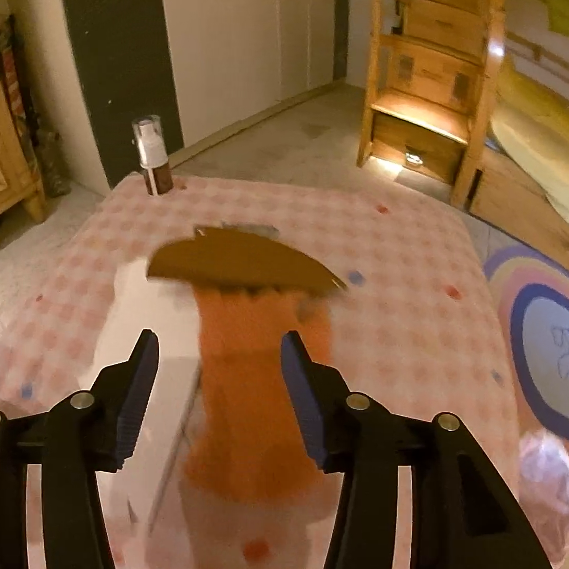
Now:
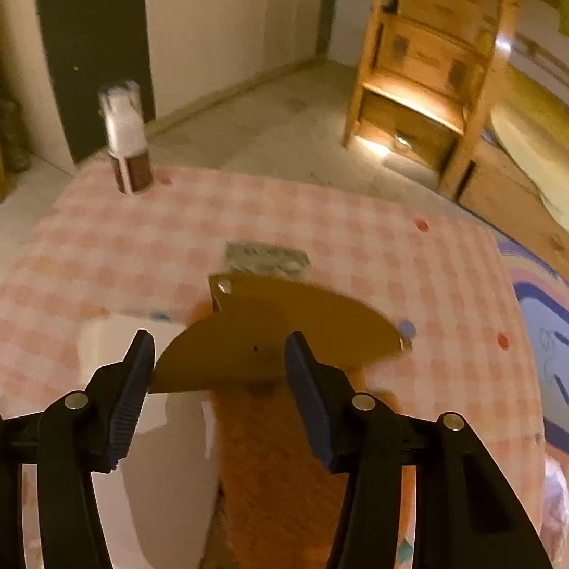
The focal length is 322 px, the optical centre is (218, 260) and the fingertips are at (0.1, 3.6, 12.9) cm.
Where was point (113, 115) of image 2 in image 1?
[143, 138]
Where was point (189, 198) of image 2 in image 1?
[199, 198]
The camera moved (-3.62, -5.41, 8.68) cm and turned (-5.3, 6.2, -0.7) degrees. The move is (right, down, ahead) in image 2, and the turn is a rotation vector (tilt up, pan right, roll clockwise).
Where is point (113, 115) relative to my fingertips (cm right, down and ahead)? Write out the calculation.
Same point in image 1: (143, 138)
Lens distortion: too large to triangulate
Depth by eye ≈ 21.8 cm
Right of the camera ≈ -8.0 cm
Down from the camera ≈ -11.1 cm
From the fingertips = (right, down, depth) - fingertips = (-8.0, -11.1, 21.8) - (0.1, 3.6, 12.9) = (-8.1, -14.7, 8.9) cm
Between the fingers? no
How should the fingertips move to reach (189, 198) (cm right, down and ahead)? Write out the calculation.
Same point in image 1: (199, 198)
Lens distortion: small
Without the rotation = (199, 198) rotated by (5.3, -6.2, 0.7) degrees = (164, 165)
Shift in y = 165 - 198 = -33 px
Pixels from centre = 165 - 260 = -95 px
Depth = (focal length * move down - pixels from centre * move ahead) / shift = (322 * (-5.41) - (-95) * 8.68) / (-33) = (-1742.02 - (-824.6)) / (-33) = -917.42 / (-33) = 27.8 cm
Right of the camera ≈ -2.6 cm
Down from the camera ≈ -5.5 cm
From the fingertips = (right, down, depth) - fingertips = (-2.6, -5.5, 27.8) - (0.1, 3.6, 12.9) = (-2.7, -9.1, 14.9) cm
Between the fingers? no
